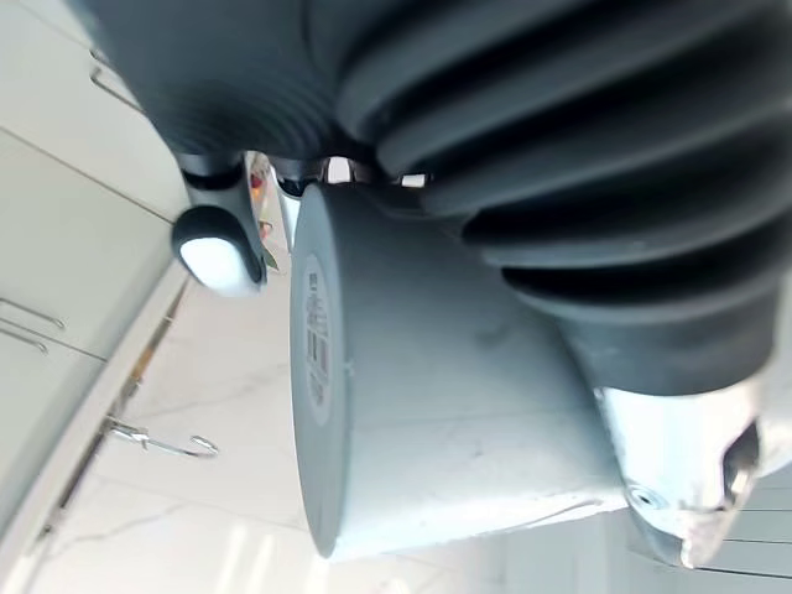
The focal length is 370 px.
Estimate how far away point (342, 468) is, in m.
0.07
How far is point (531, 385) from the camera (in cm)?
7.7
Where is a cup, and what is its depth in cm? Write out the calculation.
Pixel: (433, 420)
Opposite edges: (412, 221), (470, 537)
Size in pixels = √((470 − 412)² + (537 − 221)²) = 321 px
Physical size ≈ 6.8 cm
Distance from the camera = focal length × physical size ÷ size in pixels = 370 × 6.8 ÷ 321 = 7.8 cm
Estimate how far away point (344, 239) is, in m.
0.07
